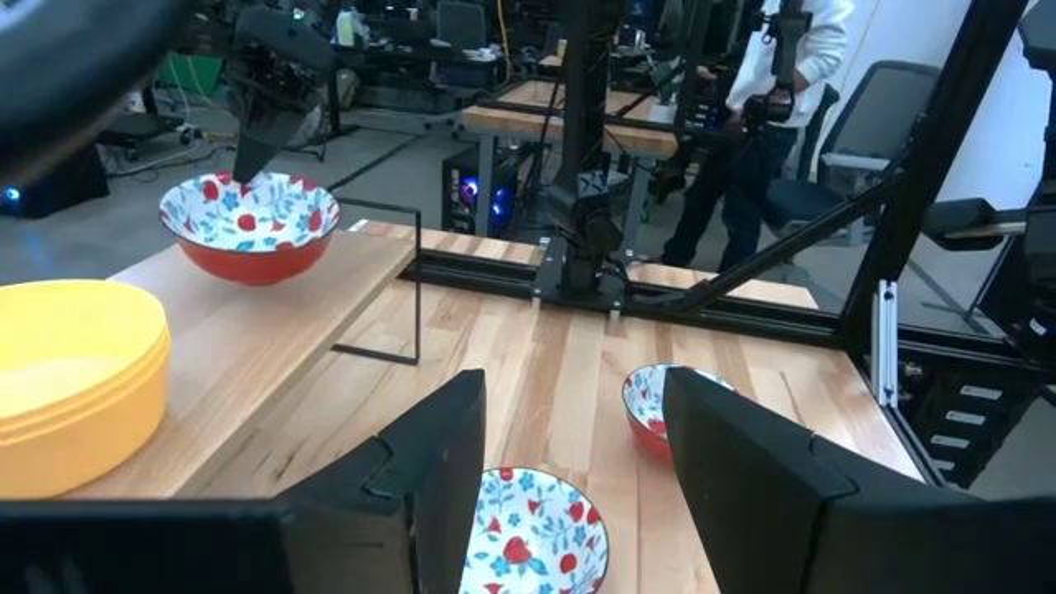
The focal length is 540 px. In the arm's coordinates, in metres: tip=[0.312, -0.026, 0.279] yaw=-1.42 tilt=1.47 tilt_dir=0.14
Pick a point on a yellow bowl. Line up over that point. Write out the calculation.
Yellow bowl: at (83, 327)
Going straight down, the gripper lands: below the picture
Gap right in the picture: about -0.250 m
Gap up in the picture: about 0.162 m
Picture right, in the arm's axes = (cos(yaw), sin(yaw)) = (cos(-1.42), sin(-1.42)) = (0.150, -0.989)
Picture up, in the arm's axes = (-sin(yaw), cos(yaw)) = (0.989, 0.150)
Move = gap right * picture right + gap up * picture up = -0.250 * (0.150, -0.989) + 0.162 * (0.989, 0.150) = (0.123, 0.272) m
Goal = tip + move = (0.312, -0.026) + (0.123, 0.272) = (0.435, 0.246) m
Length of the move = sqrt(0.123^2 + 0.272^2) = 0.299 m
Already lined up (within 0.02 m)? 0.299 >= 0.02, so no
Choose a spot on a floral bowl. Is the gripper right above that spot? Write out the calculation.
Floral bowl: at (644, 385)
Going straight down, the gripper lands: below the picture
Gap right in the picture: about 0.113 m
Gap up in the picture: about 0.348 m
Picture right, in the arm's axes = (cos(yaw), sin(yaw)) = (cos(-1.42), sin(-1.42)) = (0.150, -0.989)
Picture up, in the arm's axes = (-sin(yaw), cos(yaw)) = (0.989, 0.150)
Move = gap right * picture right + gap up * picture up = 0.113 * (0.150, -0.989) + 0.348 * (0.989, 0.150) = (0.361, -0.060) m
Goal = tip + move = (0.312, -0.026) + (0.361, -0.060) = (0.673, -0.086) m
Length of the move = sqrt(0.361^2 + (-0.060)^2) = 0.366 m
Lined up (within 0.02 m)? 0.366 >= 0.02, so no
